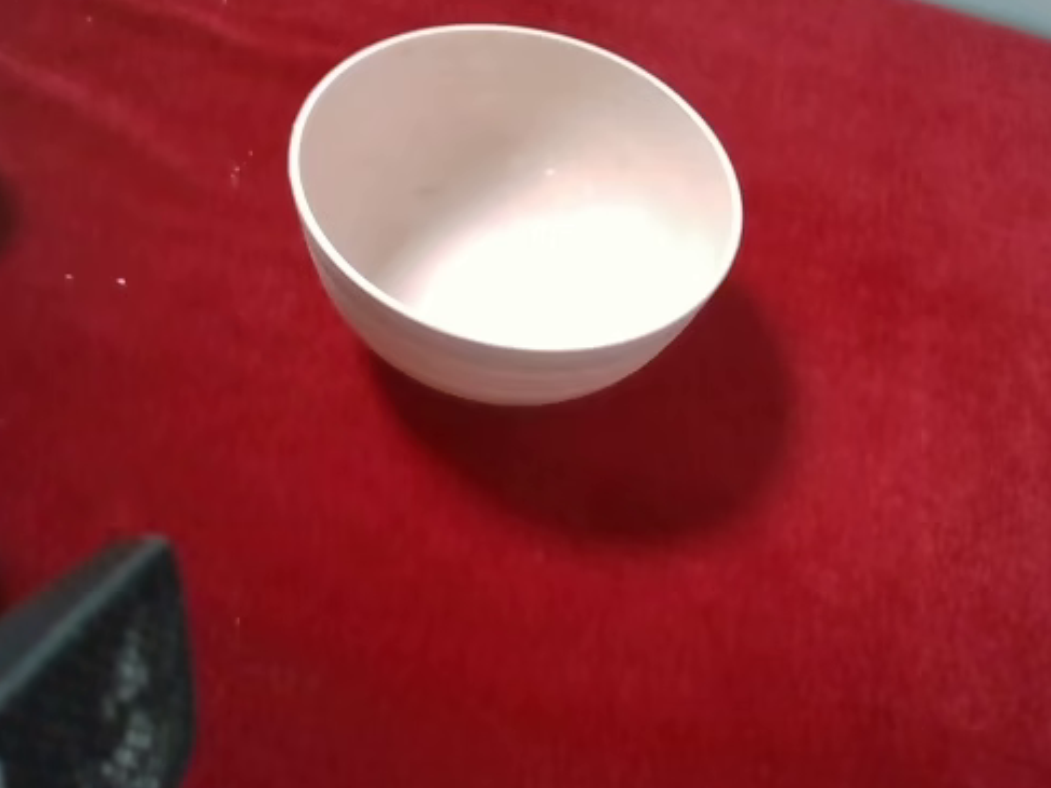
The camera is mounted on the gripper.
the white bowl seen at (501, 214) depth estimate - 0.497 meters
